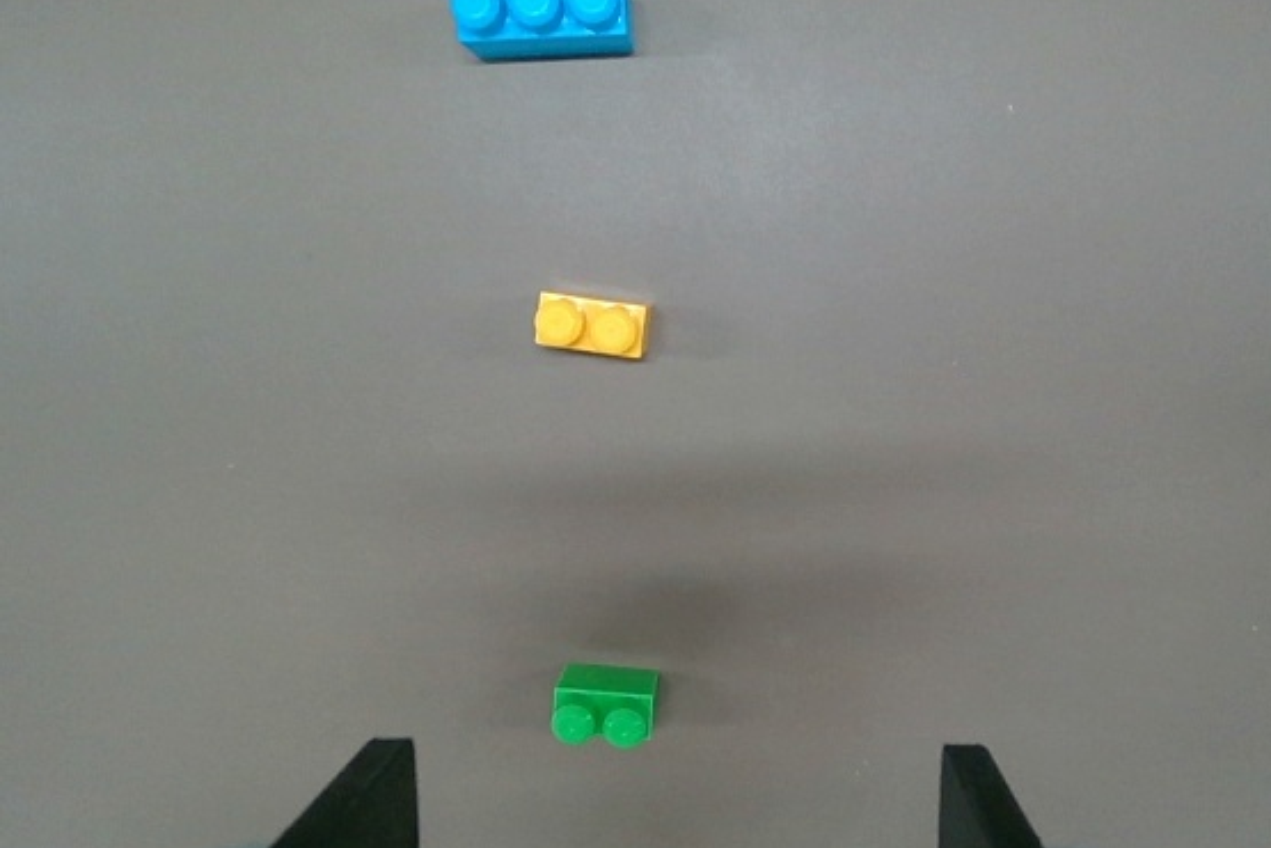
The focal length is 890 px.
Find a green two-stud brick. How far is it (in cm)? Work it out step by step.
Location: (605, 704)
Opposite edges: (552, 701), (656, 710)
Size in the image = √((656 - 552)² + (710 - 701)²) = 104 px
Physical size ≈ 6.5 cm
Depth = focal length · physical size / size in the image = 890 · 6.5 / 104 = 55.6 cm
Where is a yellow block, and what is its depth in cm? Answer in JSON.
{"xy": [591, 326], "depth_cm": 52.0}
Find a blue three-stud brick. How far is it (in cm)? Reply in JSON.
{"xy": [541, 17], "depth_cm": 48.1}
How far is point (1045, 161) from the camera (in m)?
0.54
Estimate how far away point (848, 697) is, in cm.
60.1
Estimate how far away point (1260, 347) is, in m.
0.56
